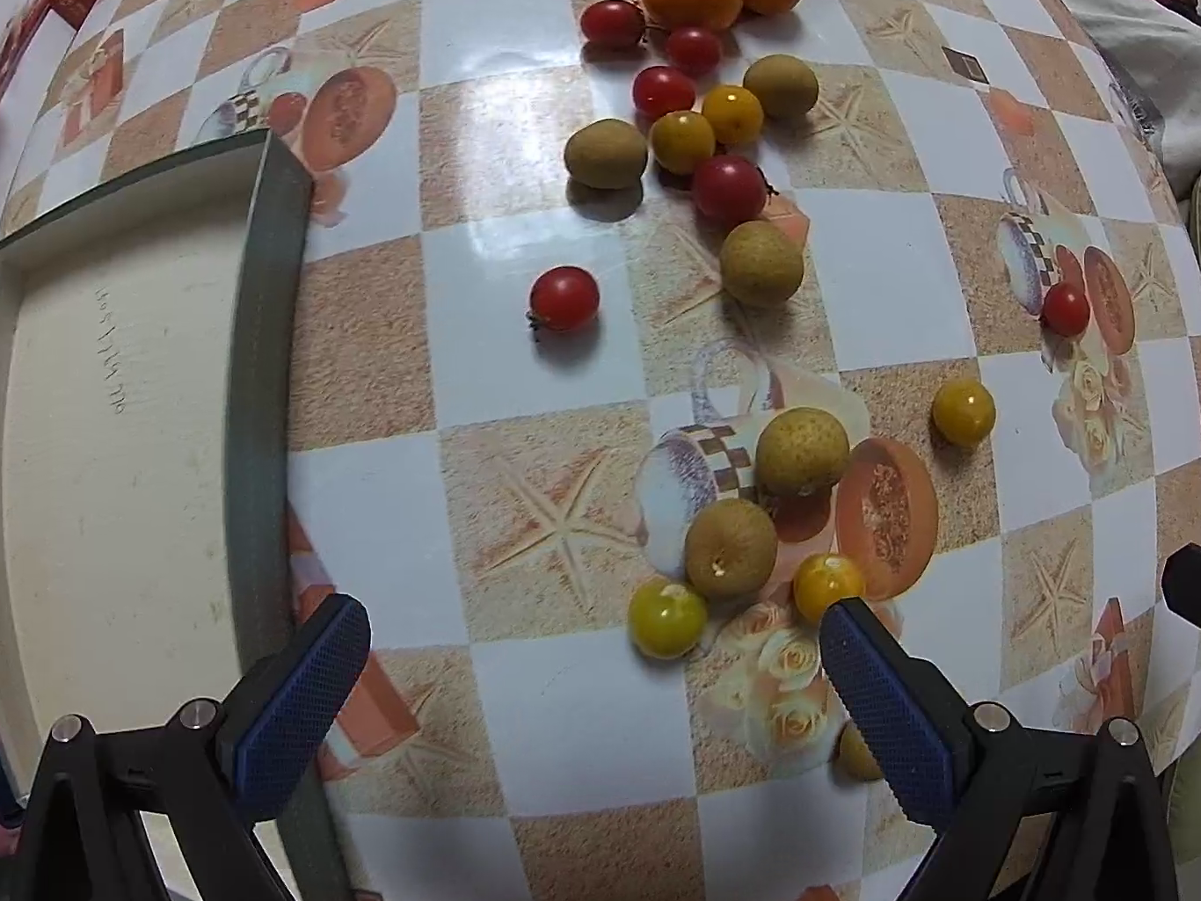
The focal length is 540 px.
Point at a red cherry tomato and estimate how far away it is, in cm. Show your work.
Pixel: (564, 296)
Edges: (530, 296), (599, 300)
Size in the image = √((599 − 530)² + (300 − 296)²) = 69 px
True size ≈ 1.9 cm
Depth = focal length × true size ÷ size in the image = 540 × 1.9 ÷ 69 = 14.9 cm
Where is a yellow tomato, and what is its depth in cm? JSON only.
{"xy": [823, 578], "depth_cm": 14.1}
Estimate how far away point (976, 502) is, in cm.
15.8
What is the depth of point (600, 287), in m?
0.16
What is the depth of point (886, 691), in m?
0.08
